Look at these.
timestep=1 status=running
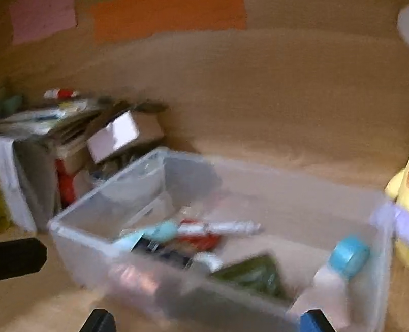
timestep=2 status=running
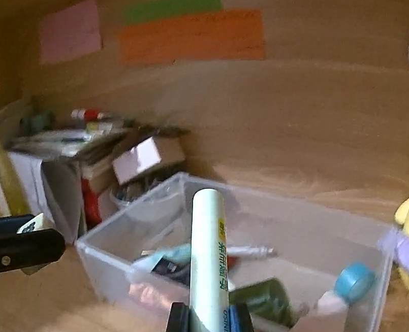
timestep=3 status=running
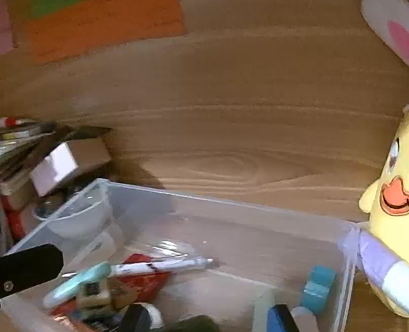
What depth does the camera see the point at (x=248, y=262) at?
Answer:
roughly 10.9 inches
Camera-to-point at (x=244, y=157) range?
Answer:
roughly 13.4 inches
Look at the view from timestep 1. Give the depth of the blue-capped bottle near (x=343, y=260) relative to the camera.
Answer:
roughly 9.6 inches
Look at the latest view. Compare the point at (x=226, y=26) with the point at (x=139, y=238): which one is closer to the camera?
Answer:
the point at (x=226, y=26)
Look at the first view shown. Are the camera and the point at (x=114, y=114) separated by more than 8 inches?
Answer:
yes
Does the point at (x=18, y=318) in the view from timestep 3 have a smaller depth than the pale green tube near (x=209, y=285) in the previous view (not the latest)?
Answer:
no
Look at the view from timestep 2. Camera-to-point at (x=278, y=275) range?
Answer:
roughly 12.3 inches
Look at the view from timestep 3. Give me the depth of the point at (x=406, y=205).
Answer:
roughly 7.2 inches
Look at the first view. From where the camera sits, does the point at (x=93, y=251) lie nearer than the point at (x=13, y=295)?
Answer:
yes
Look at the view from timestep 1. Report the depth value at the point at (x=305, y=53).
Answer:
roughly 12.9 inches
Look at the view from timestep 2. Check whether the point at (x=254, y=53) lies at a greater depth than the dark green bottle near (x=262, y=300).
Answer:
yes
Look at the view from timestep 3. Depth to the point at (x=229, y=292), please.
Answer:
roughly 10.2 inches
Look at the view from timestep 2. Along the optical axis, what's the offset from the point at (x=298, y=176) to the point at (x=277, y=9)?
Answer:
roughly -2.6 inches
